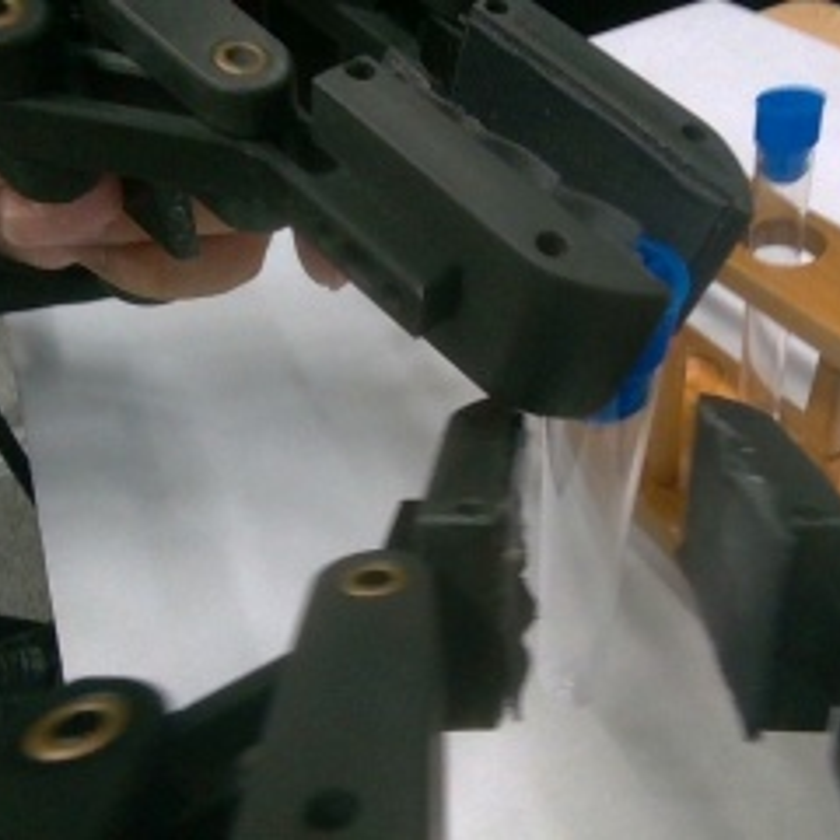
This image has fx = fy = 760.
Question: What would you say the width of the blue cap @ (785, 127) is?
Answer: 1.4cm.

Question: how long is the blue cap @ (785, 127) actually, not in the image
Answer: 2.1cm.

Question: In this image, which is closer: the blue-capped tube @ (589, 449) or the blue cap @ (785, 127)?
Answer: The blue-capped tube.

Question: What's the 3D distance the blue cap @ (785, 127) to the blue-capped tube @ (589, 449)?
Answer: 12.1cm.

